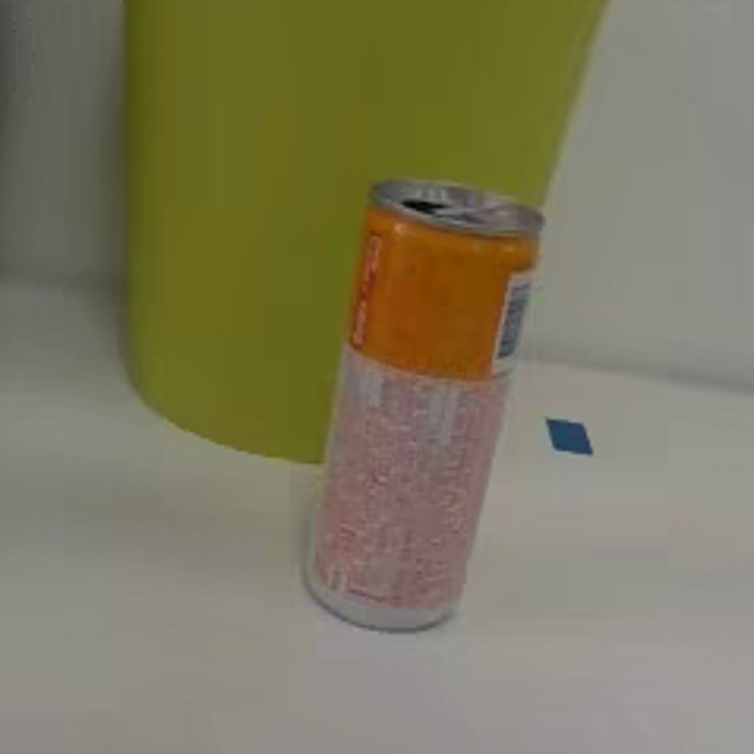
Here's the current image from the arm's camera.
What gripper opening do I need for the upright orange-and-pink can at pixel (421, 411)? Maybe 5.0cm.
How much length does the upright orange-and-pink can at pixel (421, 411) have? 14.0cm end to end.
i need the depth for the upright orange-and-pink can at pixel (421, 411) 36.2cm from the camera.
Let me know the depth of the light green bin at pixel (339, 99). 43.0cm, roughly.
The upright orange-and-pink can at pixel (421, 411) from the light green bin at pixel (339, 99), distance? About 13.6cm apart.
